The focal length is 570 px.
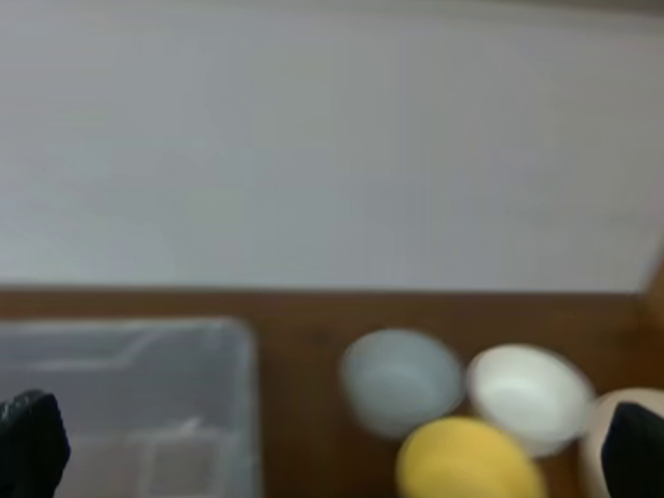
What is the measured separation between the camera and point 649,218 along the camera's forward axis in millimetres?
738

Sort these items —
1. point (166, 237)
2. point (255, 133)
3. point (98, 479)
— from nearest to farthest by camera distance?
point (98, 479), point (255, 133), point (166, 237)

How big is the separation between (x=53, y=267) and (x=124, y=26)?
1.004ft

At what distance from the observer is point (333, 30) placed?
1.844ft

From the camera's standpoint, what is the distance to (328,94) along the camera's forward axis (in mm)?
598

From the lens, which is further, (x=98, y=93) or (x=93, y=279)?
(x=93, y=279)

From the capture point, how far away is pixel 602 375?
2.169 feet

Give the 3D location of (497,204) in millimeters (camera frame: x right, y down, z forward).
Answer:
(205, -55, 701)

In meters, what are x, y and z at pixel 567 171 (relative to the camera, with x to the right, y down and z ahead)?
(0.286, -0.095, 0.686)

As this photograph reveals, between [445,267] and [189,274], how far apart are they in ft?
1.080

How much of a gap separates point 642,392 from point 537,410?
0.112m

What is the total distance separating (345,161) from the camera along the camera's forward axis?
642 millimetres

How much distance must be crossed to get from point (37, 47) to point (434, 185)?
0.446 m

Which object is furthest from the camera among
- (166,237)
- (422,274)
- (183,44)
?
(422,274)

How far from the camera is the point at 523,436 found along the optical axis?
0.548m

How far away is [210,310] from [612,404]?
1.537 feet

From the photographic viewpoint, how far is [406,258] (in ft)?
2.392

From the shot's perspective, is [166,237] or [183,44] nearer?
[183,44]

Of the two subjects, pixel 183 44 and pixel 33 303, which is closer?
pixel 183 44

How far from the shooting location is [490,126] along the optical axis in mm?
641

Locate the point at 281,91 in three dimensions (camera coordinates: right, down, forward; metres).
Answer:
(-0.053, -0.166, 0.589)

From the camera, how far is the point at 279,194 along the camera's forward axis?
656 millimetres

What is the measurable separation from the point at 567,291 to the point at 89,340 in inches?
24.43
